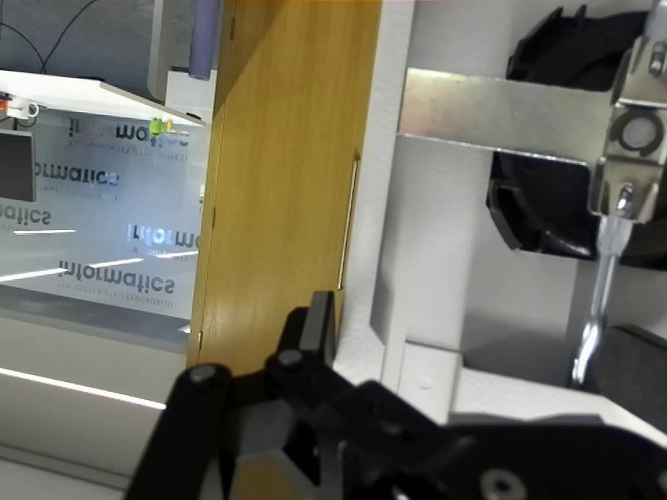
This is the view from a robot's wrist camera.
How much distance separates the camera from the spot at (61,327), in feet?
9.7

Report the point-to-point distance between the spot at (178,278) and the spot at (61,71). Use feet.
4.3

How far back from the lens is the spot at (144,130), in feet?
9.2

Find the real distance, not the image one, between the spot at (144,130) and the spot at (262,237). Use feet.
3.2

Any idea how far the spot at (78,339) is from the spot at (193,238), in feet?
3.1

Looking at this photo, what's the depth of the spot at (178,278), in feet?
9.1

